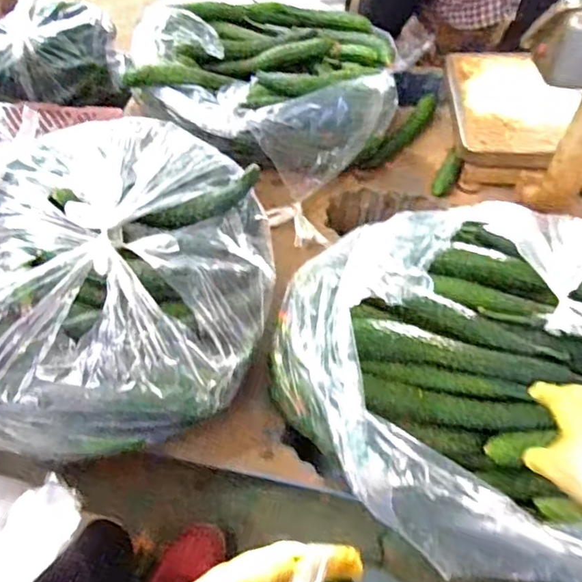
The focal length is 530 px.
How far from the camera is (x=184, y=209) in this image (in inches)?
27.22

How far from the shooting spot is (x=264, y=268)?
72.5cm

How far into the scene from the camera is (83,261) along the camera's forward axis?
0.606 metres

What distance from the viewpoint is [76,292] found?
23.37 inches

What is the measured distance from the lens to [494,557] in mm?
515

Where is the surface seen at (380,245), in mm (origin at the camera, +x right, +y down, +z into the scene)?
(110, -56, 676)

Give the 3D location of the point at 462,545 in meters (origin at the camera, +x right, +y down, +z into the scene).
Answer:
(0.161, 0.241, 0.517)

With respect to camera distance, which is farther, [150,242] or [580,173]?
[580,173]

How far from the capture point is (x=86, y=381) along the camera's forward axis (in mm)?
544

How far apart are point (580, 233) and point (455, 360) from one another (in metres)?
0.263

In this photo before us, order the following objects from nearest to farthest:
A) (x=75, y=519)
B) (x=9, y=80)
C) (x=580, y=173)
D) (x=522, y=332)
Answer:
(x=75, y=519) → (x=522, y=332) → (x=580, y=173) → (x=9, y=80)

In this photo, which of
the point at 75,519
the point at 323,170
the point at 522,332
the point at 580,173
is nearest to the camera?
the point at 75,519

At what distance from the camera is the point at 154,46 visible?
100.0cm

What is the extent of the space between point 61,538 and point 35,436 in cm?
11.6

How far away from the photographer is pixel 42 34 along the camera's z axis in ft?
3.925

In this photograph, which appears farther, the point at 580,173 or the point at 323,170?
the point at 323,170

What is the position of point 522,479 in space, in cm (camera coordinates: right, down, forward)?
(25.5, 20.9, 61.3)

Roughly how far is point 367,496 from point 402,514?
43 millimetres

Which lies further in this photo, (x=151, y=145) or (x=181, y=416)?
(x=151, y=145)

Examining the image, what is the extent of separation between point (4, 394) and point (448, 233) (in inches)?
20.28

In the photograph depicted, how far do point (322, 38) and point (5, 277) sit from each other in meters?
0.760

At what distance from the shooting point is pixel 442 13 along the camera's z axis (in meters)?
1.269

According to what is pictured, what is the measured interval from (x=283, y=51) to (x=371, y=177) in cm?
29.3
